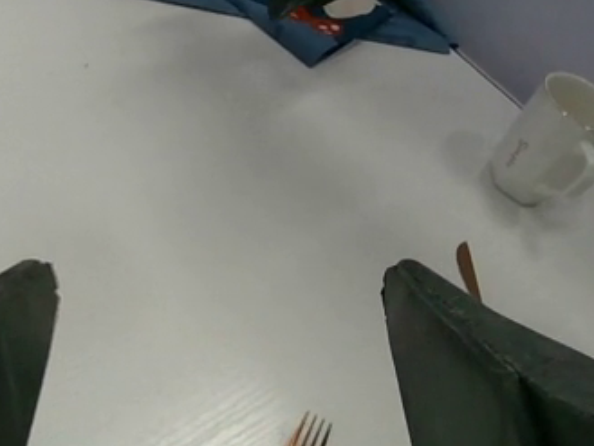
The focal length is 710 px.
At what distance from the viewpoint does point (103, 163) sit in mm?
535

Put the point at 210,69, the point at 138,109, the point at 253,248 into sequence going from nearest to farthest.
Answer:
the point at 253,248 → the point at 138,109 → the point at 210,69

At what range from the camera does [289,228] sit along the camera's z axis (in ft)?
1.874

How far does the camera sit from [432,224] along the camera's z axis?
0.640 m

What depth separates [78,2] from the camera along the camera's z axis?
2.157ft

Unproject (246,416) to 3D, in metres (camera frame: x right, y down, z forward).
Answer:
(-0.033, 0.122, 0.454)

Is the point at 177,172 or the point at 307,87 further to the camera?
the point at 307,87

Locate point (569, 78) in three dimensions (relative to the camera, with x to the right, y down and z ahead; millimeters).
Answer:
(255, -136, 675)

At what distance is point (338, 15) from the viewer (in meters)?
0.795

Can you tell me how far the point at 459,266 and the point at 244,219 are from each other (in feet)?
0.638

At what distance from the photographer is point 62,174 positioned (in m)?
0.513

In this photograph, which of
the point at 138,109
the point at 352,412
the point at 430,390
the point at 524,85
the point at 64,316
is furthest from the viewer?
the point at 524,85

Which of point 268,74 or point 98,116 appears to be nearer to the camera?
point 98,116

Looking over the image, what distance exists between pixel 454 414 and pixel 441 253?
0.527 meters

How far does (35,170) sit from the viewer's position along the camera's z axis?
19.92 inches

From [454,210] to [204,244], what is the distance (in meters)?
0.256

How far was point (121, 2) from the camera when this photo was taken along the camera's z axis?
683 mm

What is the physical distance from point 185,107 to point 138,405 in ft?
0.931

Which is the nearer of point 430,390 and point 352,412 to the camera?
point 430,390

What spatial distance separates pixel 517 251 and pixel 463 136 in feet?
0.499

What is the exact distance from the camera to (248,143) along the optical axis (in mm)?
618

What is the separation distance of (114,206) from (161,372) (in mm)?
136

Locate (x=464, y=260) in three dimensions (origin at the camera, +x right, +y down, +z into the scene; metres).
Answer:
(0.144, 0.032, 0.625)
